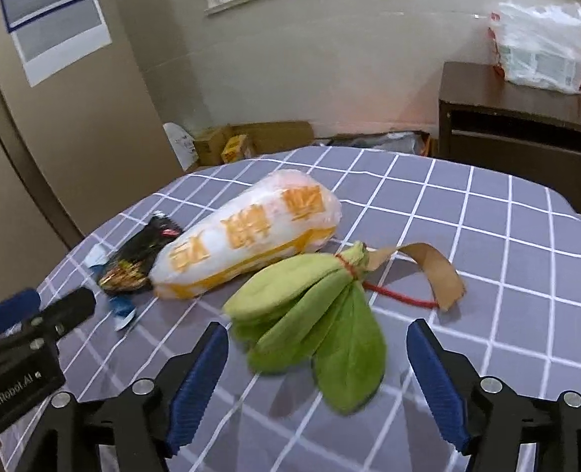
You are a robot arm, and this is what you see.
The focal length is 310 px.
The camera is separated from pixel (330, 269) by 14.4 cm.
Pixel (354, 291) and pixel (116, 33) sit about 99.3 cm from each other.
The estimated distance from pixel (330, 269) to pixel (227, 159) is 108.7 cm.
A string stretched from pixel (424, 203) to pixel (382, 463) would measure 16.4 cm.
Seen from the camera, of pixel (382, 463) and pixel (354, 291) the further one is pixel (354, 291).
The camera's distance to pixel (116, 33) comes out to 66.4 cm.
Checking pixel (324, 196) against pixel (227, 159), the farther from the camera turns out to be pixel (227, 159).
